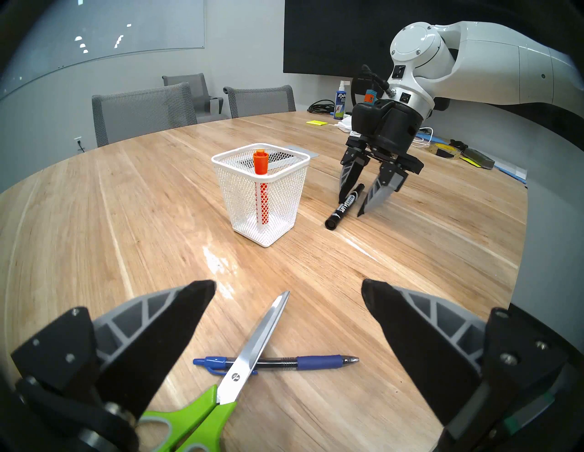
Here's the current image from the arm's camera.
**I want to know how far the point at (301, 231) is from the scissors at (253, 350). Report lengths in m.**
Around 0.191 metres, point to point.

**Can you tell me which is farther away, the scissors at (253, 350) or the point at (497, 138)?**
It's the point at (497, 138).

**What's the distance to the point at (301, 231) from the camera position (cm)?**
Somewhere near 33.5 centimetres.

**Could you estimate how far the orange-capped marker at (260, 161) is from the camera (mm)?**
Approximately 258 millimetres.

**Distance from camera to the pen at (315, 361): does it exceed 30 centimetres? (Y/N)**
N

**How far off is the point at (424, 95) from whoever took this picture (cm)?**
27.4 centimetres or so.

